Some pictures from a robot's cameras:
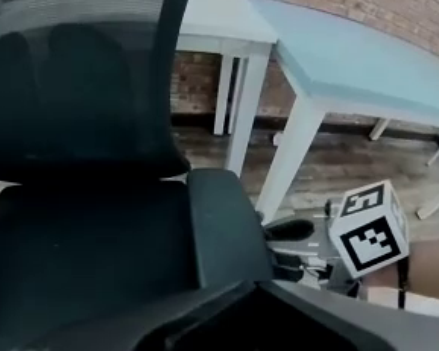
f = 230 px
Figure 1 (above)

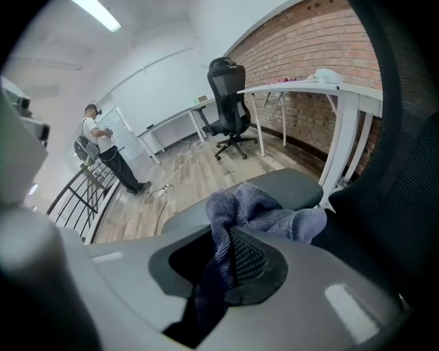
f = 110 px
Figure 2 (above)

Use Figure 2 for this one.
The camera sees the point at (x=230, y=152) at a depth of 149.8 cm.
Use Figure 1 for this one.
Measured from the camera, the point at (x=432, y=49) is 95.6 cm away.
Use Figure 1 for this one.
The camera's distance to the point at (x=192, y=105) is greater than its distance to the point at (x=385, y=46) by 58.7 cm.
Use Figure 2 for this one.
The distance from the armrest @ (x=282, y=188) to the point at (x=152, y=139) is 316.8 cm.
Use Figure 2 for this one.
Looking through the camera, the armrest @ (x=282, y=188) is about 12.8 cm away.
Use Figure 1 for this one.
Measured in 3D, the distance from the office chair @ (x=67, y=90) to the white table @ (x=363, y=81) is 53.6 cm.
